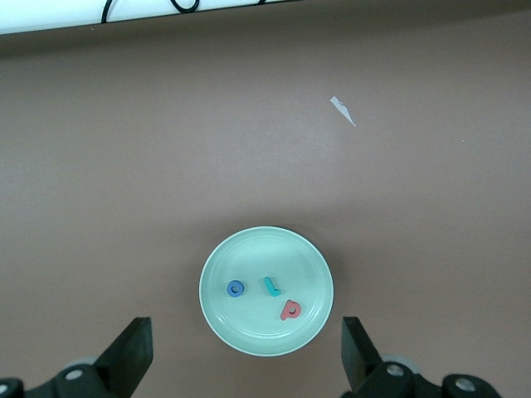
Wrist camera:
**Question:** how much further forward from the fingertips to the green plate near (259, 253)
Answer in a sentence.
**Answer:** To be level with the green plate near (259, 253), the gripper must still advance 322 millimetres.

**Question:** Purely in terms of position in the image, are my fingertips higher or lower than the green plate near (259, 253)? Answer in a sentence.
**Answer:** In the image, the fingertips appear lower than the green plate near (259, 253).

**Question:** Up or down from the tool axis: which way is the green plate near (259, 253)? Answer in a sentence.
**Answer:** To aim directly at the green plate near (259, 253), the end effector must shift, in its own frame, down.

